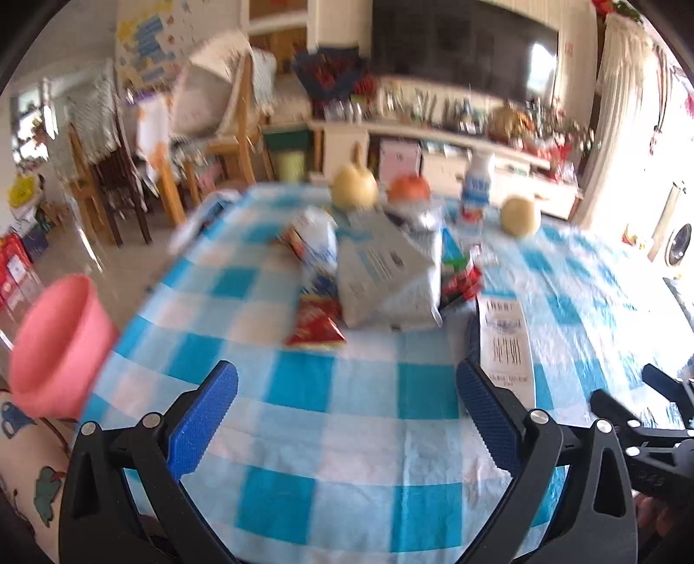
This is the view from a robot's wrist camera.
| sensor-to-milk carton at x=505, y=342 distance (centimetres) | 21.5 |
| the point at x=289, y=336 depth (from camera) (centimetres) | 25.7 |
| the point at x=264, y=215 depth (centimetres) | 43.8 |
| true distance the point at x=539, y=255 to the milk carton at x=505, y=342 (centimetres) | 27.5 |
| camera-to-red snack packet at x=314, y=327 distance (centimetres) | 23.7 |
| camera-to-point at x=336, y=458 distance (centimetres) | 17.3 |
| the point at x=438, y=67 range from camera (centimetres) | 112.1 |
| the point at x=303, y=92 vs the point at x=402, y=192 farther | point at x=303, y=92 |
